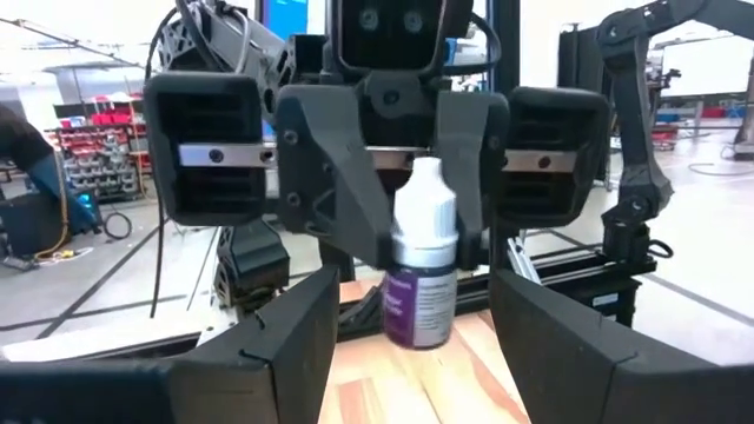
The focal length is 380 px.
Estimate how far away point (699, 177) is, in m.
4.327
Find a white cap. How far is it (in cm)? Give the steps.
Position in the image: (425, 231)
Edge pixels: (425, 158), (425, 265)
Apparent span = 265 - 158 = 107 px
Physical span ≈ 2.6 cm
Depth = focal length × physical span / apparent span = 380 × 2.6 / 107 = 9.2 cm
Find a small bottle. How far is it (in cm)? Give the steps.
Position in the image: (420, 284)
Edge pixels: (418, 349), (422, 158)
Apparent span = √((422 - 418)² + (349 - 158)²) = 191 px
Physical span ≈ 4.7 cm
Depth = focal length × physical span / apparent span = 380 × 4.7 / 191 = 9.4 cm
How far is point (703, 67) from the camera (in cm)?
444.8
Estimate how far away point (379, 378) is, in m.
0.450
